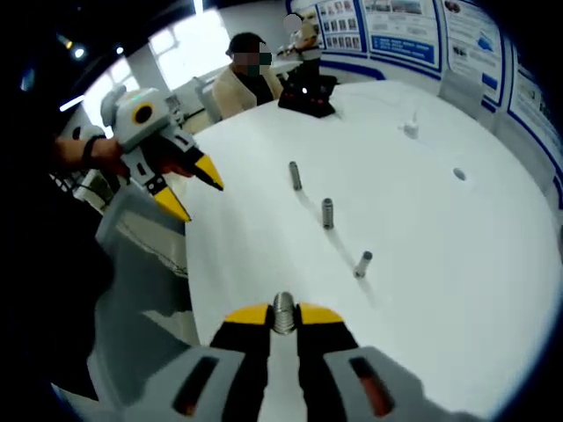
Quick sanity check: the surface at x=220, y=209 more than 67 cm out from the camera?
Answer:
No.
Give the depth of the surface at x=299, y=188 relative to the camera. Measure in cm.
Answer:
33.0 cm.
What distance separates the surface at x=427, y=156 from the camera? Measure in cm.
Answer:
31.6 cm.
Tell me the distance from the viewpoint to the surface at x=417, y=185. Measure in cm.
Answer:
27.9 cm.
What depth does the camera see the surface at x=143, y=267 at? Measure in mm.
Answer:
251 mm.
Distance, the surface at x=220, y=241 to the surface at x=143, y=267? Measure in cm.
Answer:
15.8 cm.
